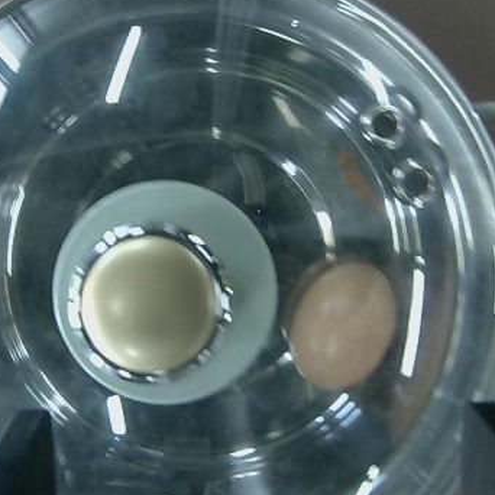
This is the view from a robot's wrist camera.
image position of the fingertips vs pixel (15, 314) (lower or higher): lower
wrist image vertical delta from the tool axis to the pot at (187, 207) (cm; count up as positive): 4.3
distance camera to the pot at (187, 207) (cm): 21.2
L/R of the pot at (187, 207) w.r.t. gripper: left
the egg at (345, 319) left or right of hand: right
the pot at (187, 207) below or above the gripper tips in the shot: above
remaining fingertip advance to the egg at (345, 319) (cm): 13.2
